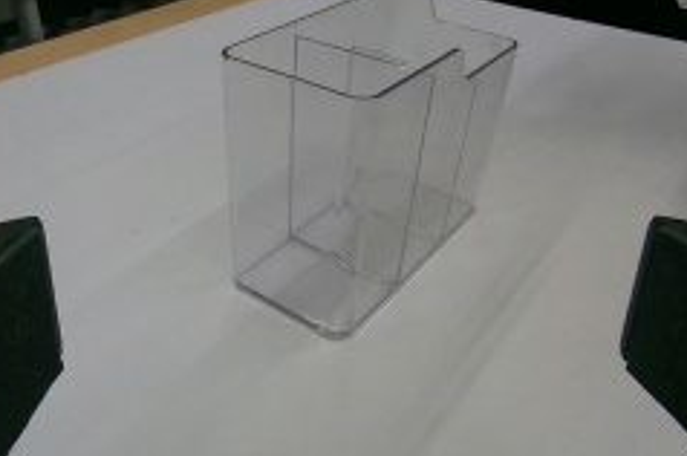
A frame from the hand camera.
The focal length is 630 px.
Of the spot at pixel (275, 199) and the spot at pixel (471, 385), the spot at pixel (275, 199) is higher.
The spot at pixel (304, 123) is 9cm above the table.
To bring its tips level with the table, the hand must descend 11cm.
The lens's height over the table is 18cm.
